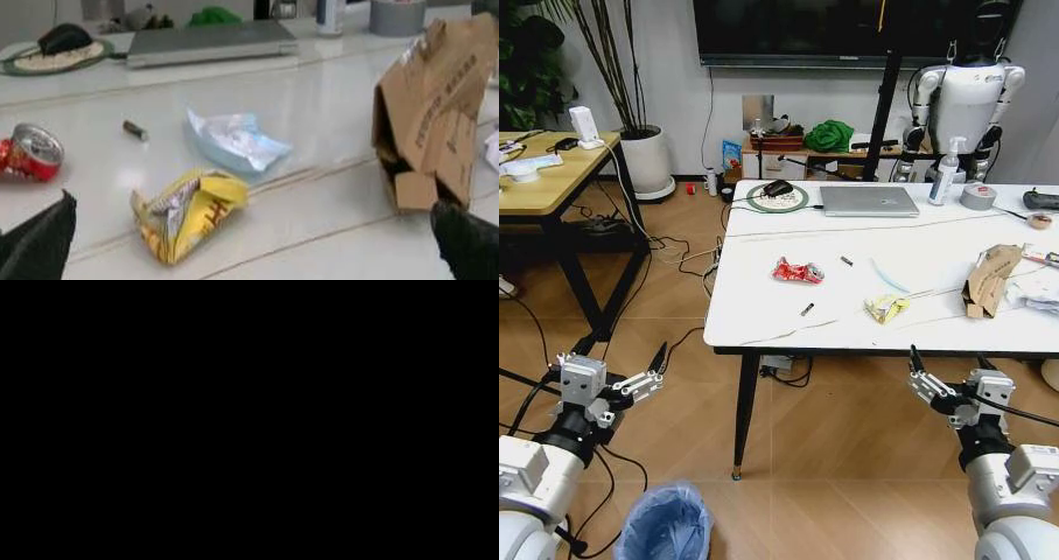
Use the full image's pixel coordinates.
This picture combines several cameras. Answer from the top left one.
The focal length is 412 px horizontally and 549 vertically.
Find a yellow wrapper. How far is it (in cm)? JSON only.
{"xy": [187, 211], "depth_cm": 33.5}
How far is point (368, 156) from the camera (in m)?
0.441
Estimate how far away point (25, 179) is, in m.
0.449
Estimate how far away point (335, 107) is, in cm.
54.7
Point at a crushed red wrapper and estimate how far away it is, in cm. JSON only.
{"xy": [3, 148], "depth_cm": 44.7}
